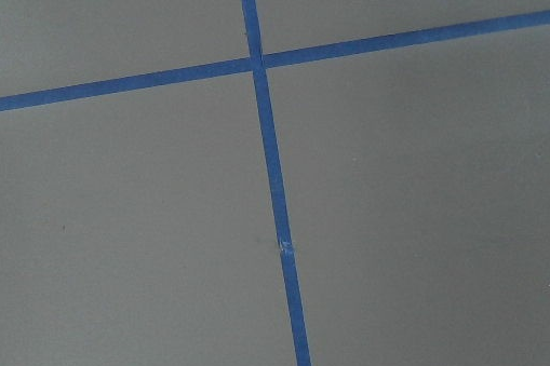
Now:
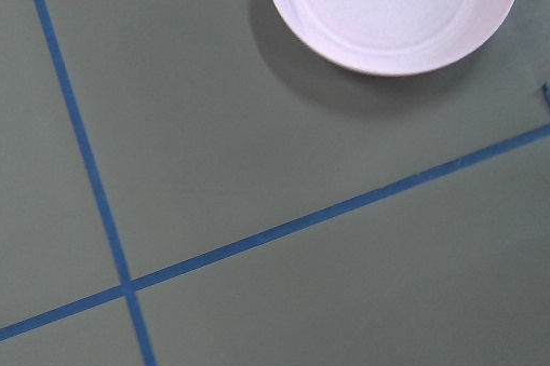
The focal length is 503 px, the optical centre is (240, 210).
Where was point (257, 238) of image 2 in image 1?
[421, 34]
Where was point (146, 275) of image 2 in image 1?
[281, 52]
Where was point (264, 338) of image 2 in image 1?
[402, 151]
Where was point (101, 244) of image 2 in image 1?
[234, 4]
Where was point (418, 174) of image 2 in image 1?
out of view
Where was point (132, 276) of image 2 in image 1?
[264, 51]
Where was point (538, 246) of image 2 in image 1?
out of view
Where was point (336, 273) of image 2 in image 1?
[502, 95]
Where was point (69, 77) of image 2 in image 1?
out of view
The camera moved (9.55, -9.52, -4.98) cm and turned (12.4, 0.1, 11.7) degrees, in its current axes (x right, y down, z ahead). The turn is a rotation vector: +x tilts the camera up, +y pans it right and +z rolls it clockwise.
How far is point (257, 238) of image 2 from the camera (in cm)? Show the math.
Same point in image 1: (421, 34)
Lens distortion: small
Without the rotation = (421, 34) rotated by (-12.4, -0.1, -11.7) degrees = (383, 118)
Shift in x = 383 - 257 = 126 px
Pixels from centre = 383 - 240 = 143 px
Depth = (focal length · move right - pixels from centre · move ahead) / shift = (503 · 9.55 - 143 · (-4.98)) / 126 = (4803.65 - (-712.14)) / 126 = 5515.79 / 126 = 43.8 cm
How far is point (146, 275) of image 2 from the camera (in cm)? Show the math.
Same point in image 1: (281, 52)
Lens distortion: small
Without the rotation = (281, 52) rotated by (-12.4, -0.1, -11.7) degrees = (258, 160)
Shift in y = 160 - 275 = -115 px
Pixels from centre = 160 - 210 = -50 px
Depth = (focal length · move down - pixels from centre · move ahead) / shift = (503 · (-9.52) - (-50) · (-4.98)) / (-115) = (-4788.56 - 249) / (-115) = -5037.56 / (-115) = 43.8 cm
